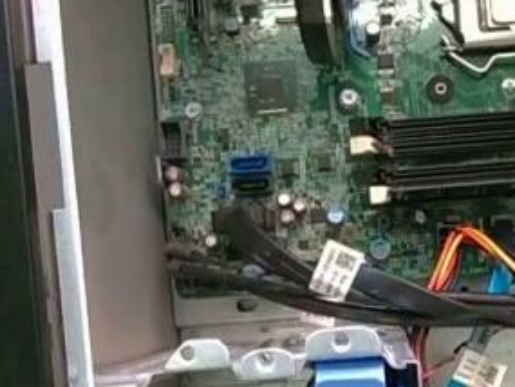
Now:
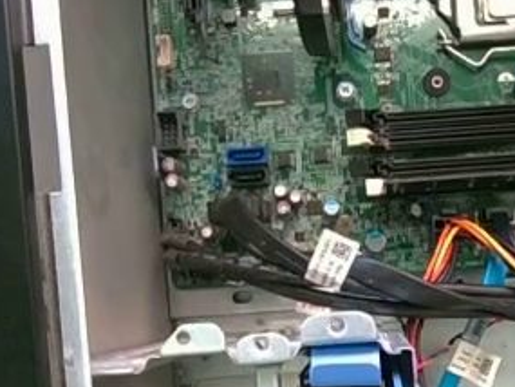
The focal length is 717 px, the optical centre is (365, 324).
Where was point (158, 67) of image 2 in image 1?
[161, 76]
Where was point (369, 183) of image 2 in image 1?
[373, 191]
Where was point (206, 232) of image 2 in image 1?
[210, 241]
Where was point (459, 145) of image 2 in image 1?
[463, 152]
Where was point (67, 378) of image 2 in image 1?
out of view
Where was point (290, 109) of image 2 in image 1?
[292, 117]
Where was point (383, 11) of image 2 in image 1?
[386, 18]
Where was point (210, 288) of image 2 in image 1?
[215, 297]
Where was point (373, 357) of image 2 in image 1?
[378, 371]
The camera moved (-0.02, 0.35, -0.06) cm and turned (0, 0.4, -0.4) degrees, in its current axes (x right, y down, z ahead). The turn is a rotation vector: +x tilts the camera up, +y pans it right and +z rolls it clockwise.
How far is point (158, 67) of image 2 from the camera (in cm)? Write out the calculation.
In image 1: (161, 76)
Lens distortion: small
With the camera's turn undone = (161, 76) rotated by (0, -0.4, 0.4) degrees = (157, 74)
Shift in y = 74 - 67 = 7 px, too small to triangulate
Depth by eye ≈ 30.3 cm
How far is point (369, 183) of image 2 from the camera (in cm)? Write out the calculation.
In image 1: (373, 191)
Lens distortion: small
With the camera's turn undone = (373, 191) rotated by (0, -0.4, 0.4) degrees = (369, 191)
Shift in y = 191 - 183 = 8 px, too small to triangulate
Depth by eye ≈ 29.0 cm
